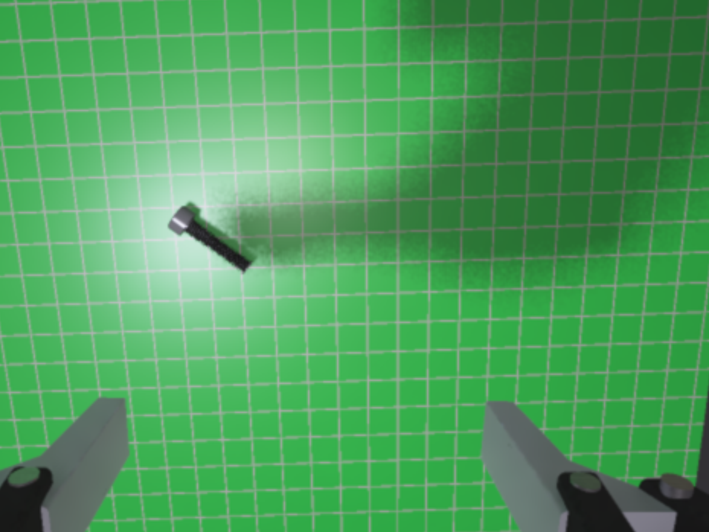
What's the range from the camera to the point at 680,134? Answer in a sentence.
The distance between the lens and the point at 680,134 is 244mm.
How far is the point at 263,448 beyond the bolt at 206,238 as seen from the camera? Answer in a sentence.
The depth offset of the point at 263,448 relative to the bolt at 206,238 is 34mm.
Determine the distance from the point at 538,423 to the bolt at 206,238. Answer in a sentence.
Between the point at 538,423 and the bolt at 206,238, the distance is 184mm.
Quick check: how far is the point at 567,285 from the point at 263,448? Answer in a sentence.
Measured in 3D, the distance from the point at 567,285 to the point at 263,448 is 166mm.
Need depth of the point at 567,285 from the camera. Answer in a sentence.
Relative to the camera, the point at 567,285 sits at a depth of 255mm.
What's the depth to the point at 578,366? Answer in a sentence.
Looking through the camera, the point at 578,366 is about 264mm away.
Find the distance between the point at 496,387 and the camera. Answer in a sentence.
The distance from the camera to the point at 496,387 is 263mm.
